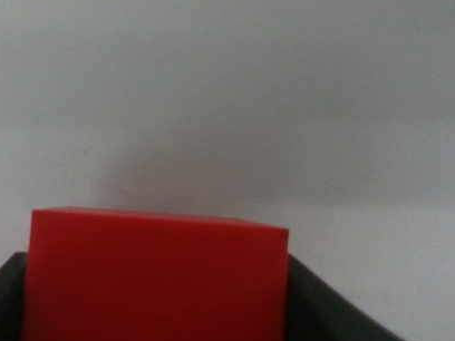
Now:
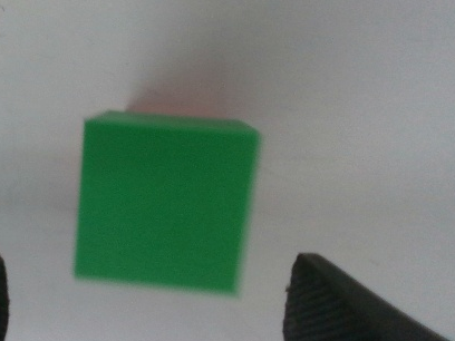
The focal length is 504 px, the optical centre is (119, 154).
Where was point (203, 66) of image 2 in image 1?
[192, 156]
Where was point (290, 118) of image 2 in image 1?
[319, 237]
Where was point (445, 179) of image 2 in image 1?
out of view
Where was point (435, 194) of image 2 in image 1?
out of view
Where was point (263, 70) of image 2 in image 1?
[277, 166]
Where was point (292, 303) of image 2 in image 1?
on the gripper
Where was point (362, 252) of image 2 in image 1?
out of view
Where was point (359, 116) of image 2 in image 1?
[416, 237]
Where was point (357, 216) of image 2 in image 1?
out of view
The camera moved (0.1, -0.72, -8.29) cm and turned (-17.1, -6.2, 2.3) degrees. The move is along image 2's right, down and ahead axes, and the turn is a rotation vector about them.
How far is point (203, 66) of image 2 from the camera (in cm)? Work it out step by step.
In image 1: (192, 156)
Lens distortion: small
With the camera's turn undone = (192, 156) rotated by (17.1, 6.2, -2.3) degrees = (251, -5)
Disparity in y = -5 - 66 = -71 px
Pixels from centre = -5 - 154 = -159 px
Depth = (focal length * move down - pixels from centre * move ahead) / disparity = (504 * (-0.72) - (-159) * (-8.29)) / (-71) = (-362.88 - 1318.11) / (-71) = -1680.99 / (-71) = 23.7 cm
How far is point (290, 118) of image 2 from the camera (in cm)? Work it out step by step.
In image 1: (319, 237)
Lens distortion: small
With the camera's turn undone = (319, 237) rotated by (17.1, 6.2, -2.3) degrees = (385, 76)
Disparity in x = 385 - 290 = 95 px
Pixels from centre = 385 - 119 = 266 px
Depth = (focal length * move right - pixels from centre * move ahead) / disparity = (504 * 0.1 - 266 * (-8.29)) / 95 = (50.4 - (-2205.14)) / 95 = 2255.54 / 95 = 23.7 cm
